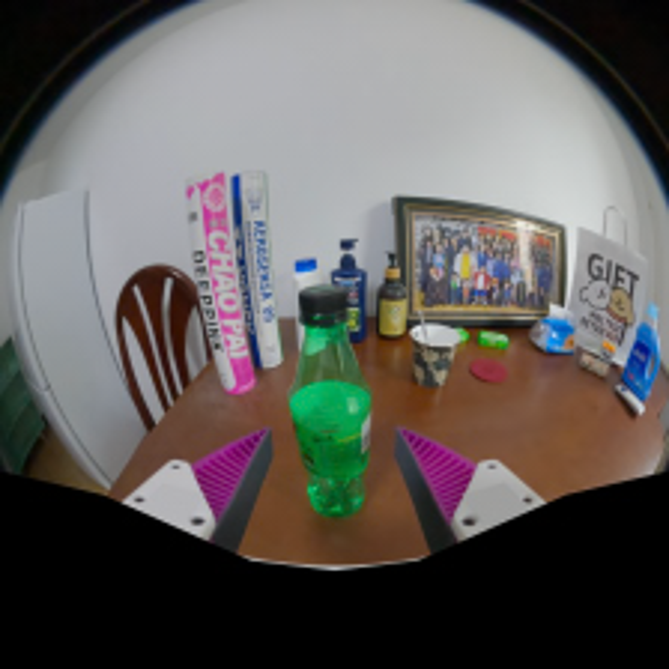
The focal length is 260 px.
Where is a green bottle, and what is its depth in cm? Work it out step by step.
Position in the image: (330, 398)
Edges: (291, 400), (368, 400)
Span in pixels = 368 − 291 = 77 px
Real span ≈ 5.4 cm
Depth = focal length × real span / span in pixels = 260 × 5.4 / 77 = 18.2 cm
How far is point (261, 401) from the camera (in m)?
0.442
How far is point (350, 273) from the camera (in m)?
0.565
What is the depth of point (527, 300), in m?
0.642
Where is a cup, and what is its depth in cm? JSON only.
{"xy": [434, 347], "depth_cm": 41.0}
